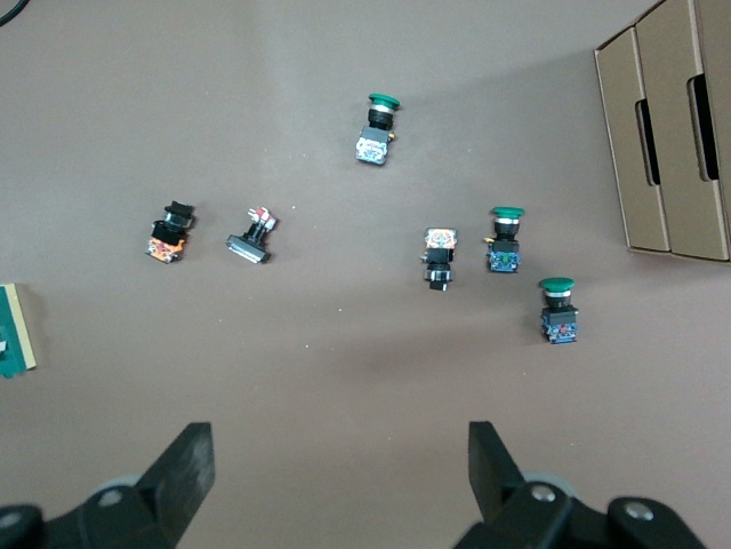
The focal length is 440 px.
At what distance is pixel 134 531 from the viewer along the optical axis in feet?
0.303

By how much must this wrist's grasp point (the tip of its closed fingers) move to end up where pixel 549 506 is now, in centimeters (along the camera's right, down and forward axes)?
(5.2, -0.7, -6.4)

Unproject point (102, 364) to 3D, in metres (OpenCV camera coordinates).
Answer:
(-0.372, 0.123, 0.613)

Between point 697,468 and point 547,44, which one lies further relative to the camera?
point 697,468

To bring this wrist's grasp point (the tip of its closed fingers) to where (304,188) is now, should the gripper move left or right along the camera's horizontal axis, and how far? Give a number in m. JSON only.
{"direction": "left", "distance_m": 0.071}

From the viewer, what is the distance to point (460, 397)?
58.9cm

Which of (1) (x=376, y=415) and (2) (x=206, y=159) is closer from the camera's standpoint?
(2) (x=206, y=159)

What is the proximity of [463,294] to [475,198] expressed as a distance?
122 mm

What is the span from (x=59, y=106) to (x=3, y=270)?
237mm

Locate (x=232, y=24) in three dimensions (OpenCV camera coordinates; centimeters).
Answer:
(-16.7, -30.9, 53.8)

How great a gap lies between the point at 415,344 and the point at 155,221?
36.6 cm

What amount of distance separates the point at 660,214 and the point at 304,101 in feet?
1.400

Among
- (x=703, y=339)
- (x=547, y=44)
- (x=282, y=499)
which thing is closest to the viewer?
(x=547, y=44)

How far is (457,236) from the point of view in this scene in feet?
1.835

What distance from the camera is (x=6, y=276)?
0.602 metres

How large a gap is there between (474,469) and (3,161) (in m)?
0.710

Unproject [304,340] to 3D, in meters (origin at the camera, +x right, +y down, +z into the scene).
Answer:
(-0.086, 0.085, 0.591)

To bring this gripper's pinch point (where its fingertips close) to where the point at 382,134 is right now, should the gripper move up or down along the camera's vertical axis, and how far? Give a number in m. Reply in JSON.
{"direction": "up", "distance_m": 0.227}

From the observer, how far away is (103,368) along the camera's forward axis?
61.4 centimetres

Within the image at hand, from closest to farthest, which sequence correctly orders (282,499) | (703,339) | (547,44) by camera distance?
1. (547,44)
2. (703,339)
3. (282,499)

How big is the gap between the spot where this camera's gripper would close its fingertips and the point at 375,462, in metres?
0.489

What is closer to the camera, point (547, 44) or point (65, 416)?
point (547, 44)

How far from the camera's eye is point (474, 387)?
58.6cm

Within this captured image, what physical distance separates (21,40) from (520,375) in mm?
770

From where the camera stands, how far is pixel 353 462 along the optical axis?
61.2 centimetres

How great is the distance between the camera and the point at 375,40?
53.1cm

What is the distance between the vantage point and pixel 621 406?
57.8cm
